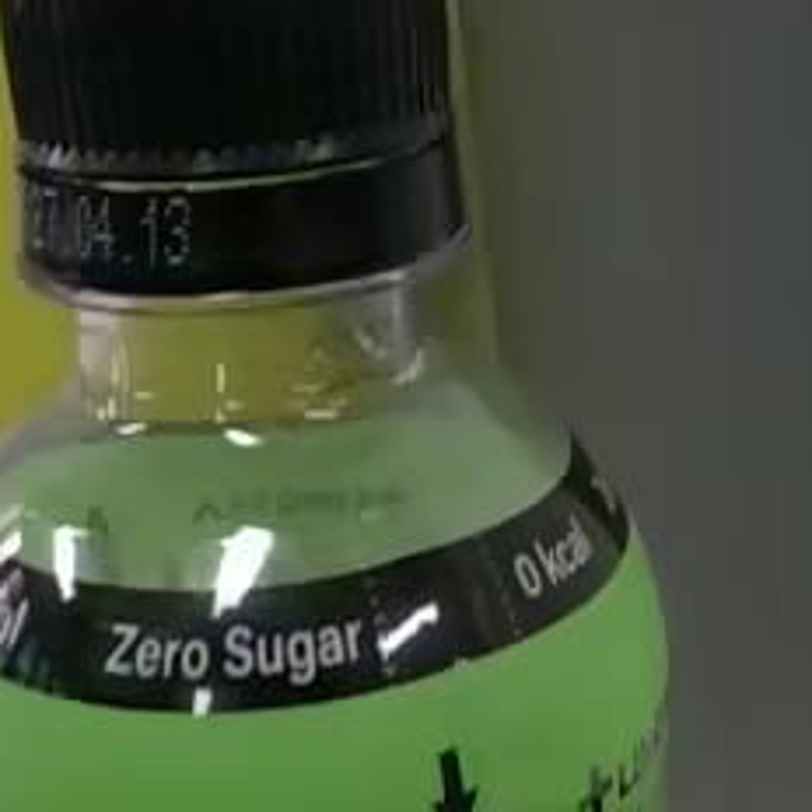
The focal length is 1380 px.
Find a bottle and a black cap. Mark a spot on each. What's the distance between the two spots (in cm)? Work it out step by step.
Bottle: pixel (281, 782), depth ≈ 8.5 cm
Black cap: pixel (299, 99), depth ≈ 8.3 cm
Difference in the image plane ≈ 4.2 cm
Depth difference = 8.5 - 8.3 = 0.2 cm
Distance = √(difference in the image plane² + depth difference²) = √(4.2² + 0.2²) = 4.2 cm
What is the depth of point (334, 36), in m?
0.083
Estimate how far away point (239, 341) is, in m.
0.089
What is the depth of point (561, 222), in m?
0.261
